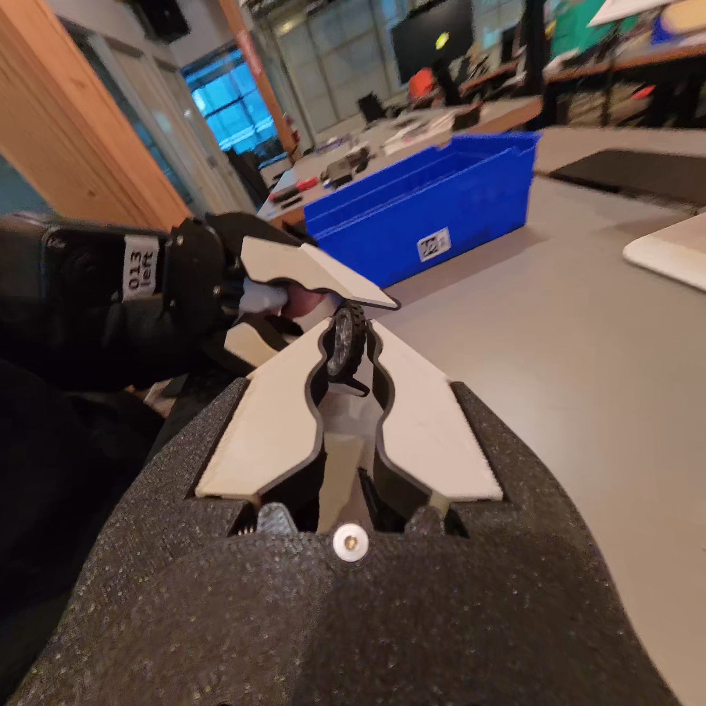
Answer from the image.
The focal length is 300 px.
From where the picture was taken, the surface at [43, 551] is about 22 cm away.
The straight-line distance between the surface at [642, 103] and the surface at [272, 68] is 508 cm.
The estimated depth of the surface at [2, 620] from the camera is 19 cm.
The surface at [344, 20] appears at a camera distance of 480 cm.
Comparing the surface at [642, 103] with the surface at [449, 433], the object at greater depth is the surface at [642, 103].
Depth-wise, of the surface at [272, 68] and the surface at [66, 455], the nearer is the surface at [66, 455].
